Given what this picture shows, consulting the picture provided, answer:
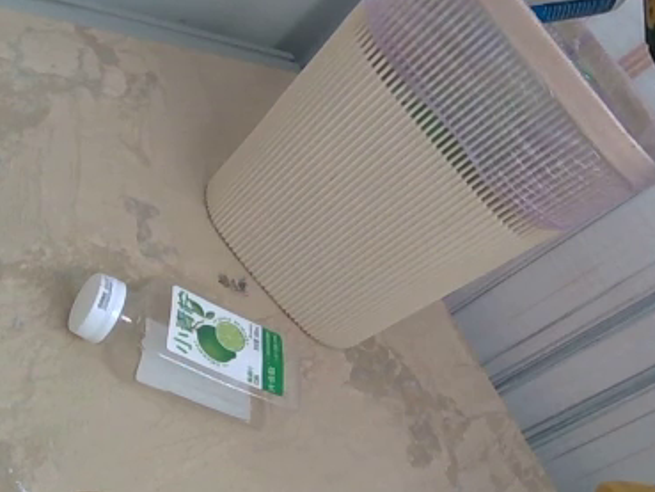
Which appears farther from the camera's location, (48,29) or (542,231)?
(48,29)

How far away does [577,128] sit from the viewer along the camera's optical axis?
396 millimetres

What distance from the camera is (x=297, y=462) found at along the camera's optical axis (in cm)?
50.1

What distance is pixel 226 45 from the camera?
0.829 m

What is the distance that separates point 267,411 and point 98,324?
0.155 metres

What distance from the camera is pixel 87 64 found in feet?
1.940

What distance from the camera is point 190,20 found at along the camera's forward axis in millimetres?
834

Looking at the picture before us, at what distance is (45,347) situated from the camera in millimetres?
411

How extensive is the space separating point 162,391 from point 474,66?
284 millimetres

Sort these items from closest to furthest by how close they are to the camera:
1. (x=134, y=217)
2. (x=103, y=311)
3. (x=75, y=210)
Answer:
(x=103, y=311) < (x=75, y=210) < (x=134, y=217)

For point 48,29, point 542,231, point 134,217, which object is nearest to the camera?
point 542,231

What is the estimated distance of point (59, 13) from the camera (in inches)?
24.21

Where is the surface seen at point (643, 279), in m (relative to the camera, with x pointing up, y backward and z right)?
(-0.037, -0.751, 0.348)

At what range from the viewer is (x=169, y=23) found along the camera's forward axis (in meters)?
0.752

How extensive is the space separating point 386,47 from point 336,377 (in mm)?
281

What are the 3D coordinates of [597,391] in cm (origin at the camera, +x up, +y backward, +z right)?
(-16.8, -78.4, 31.1)

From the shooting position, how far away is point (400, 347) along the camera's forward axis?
0.686 m

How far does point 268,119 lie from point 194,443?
237 mm

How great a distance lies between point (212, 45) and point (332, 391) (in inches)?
17.30

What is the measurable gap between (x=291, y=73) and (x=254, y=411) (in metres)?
0.495

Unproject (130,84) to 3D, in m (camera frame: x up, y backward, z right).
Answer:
(0.142, -0.618, -0.174)

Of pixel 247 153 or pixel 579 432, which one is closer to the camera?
pixel 247 153

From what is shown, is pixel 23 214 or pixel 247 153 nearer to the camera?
pixel 23 214
